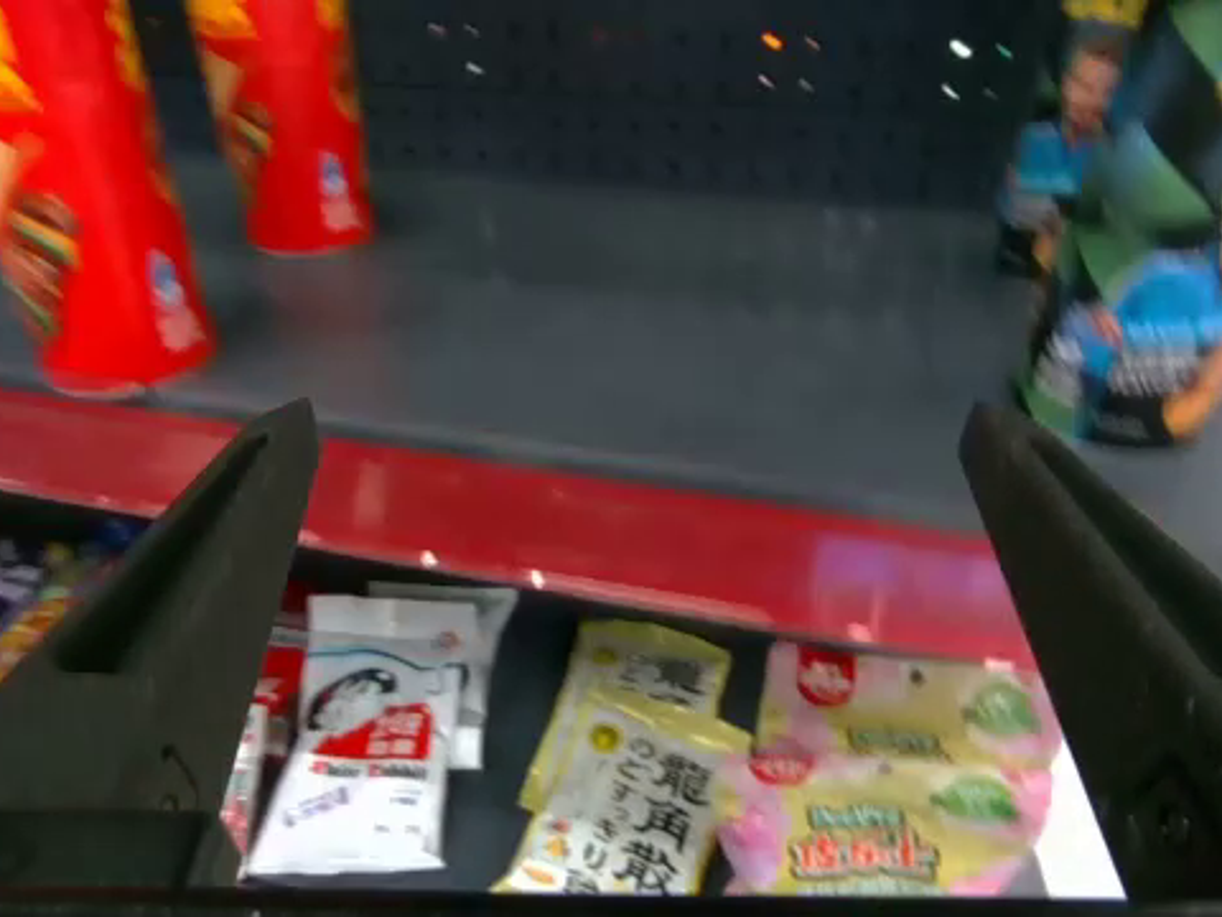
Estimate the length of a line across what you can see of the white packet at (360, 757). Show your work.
Actual span: about 21.0 cm
Opposite edges: (344, 871), (383, 599)
Apparent span = sqrt((383 - 344)^2 + (871 - 599)^2) = 275 px
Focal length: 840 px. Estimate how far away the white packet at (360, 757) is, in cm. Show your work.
Depth = focal length * actual span / apparent span = 840 * 21.0 / 275 = 64.1 cm
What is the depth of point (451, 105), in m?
0.536
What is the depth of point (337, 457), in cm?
29.9
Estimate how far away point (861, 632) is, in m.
0.273
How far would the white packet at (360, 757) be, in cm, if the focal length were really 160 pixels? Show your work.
Depth = focal length * actual span / apparent span = 160 * 21.0 / 275 = 12.2 cm
